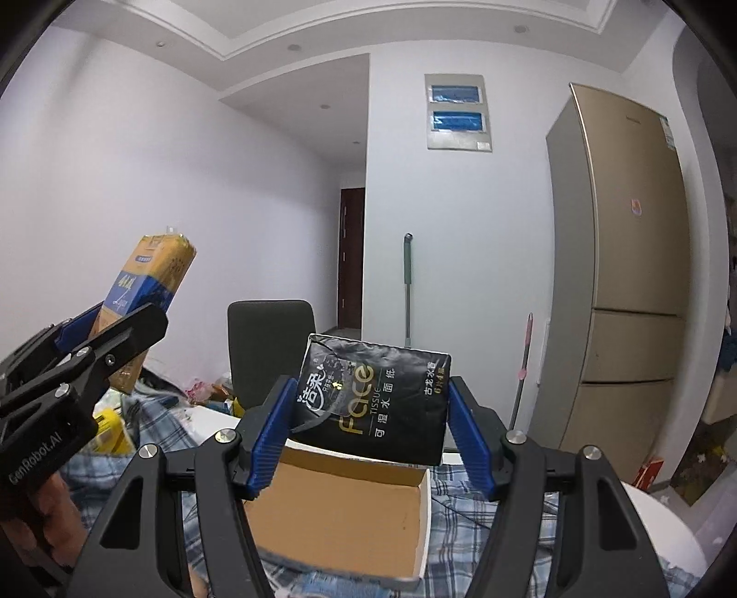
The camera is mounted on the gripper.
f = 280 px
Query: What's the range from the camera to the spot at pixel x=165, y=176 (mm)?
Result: 1360 millimetres or so.
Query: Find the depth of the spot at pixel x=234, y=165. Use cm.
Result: It's about 198.9 centimetres away.
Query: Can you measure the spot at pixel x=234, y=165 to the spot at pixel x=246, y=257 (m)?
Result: Looks like 0.836 metres.
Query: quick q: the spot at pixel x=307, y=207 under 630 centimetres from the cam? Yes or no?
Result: yes
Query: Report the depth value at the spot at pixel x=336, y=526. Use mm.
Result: 279 millimetres or so.
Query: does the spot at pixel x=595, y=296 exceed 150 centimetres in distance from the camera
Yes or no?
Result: no
